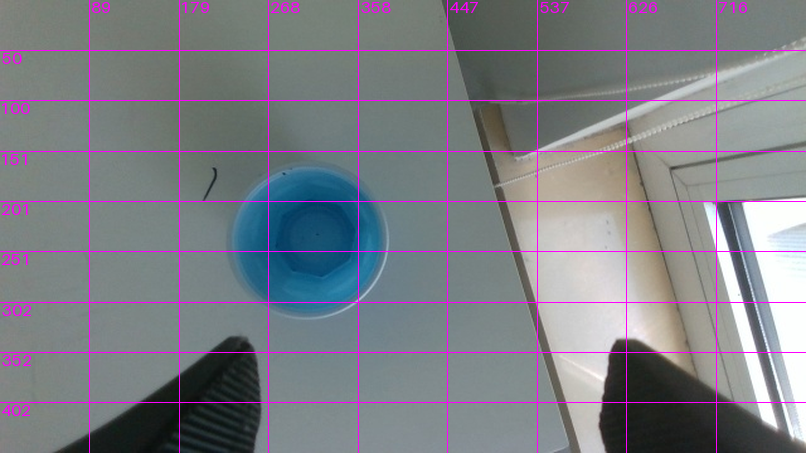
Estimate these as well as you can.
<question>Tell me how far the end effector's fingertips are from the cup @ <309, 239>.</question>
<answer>22.8 cm.</answer>
